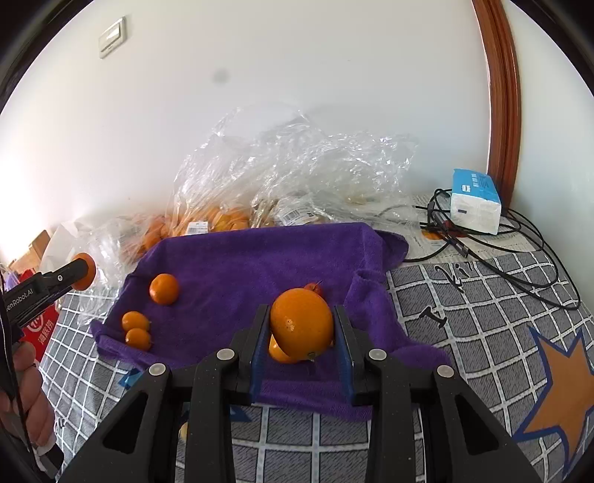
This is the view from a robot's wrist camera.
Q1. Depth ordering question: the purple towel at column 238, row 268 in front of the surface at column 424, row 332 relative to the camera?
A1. No

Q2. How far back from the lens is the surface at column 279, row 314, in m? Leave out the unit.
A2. 0.102

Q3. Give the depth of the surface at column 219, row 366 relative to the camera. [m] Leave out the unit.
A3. 0.067

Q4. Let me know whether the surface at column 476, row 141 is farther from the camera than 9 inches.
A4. Yes

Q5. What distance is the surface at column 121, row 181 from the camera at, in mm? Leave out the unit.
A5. 406

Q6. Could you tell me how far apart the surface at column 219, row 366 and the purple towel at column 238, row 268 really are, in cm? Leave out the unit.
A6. 24.3

